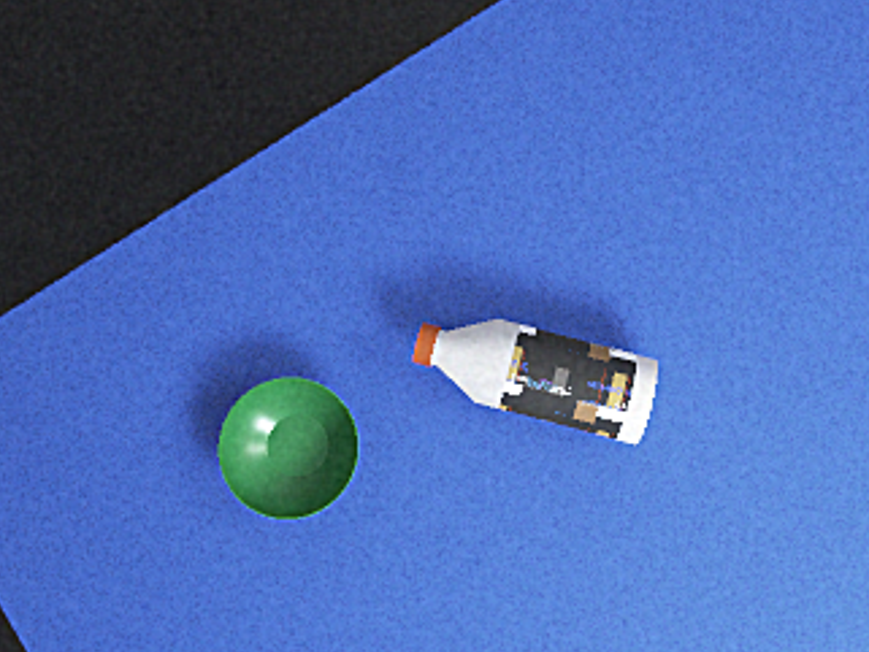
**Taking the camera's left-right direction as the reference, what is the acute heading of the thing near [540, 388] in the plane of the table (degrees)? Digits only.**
15

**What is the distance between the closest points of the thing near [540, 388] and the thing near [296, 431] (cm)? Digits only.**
5.6

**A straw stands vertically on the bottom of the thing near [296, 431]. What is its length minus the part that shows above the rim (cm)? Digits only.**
3.0

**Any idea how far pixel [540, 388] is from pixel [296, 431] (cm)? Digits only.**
19.1

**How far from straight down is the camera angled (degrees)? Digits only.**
5

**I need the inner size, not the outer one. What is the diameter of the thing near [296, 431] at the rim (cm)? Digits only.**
9.8

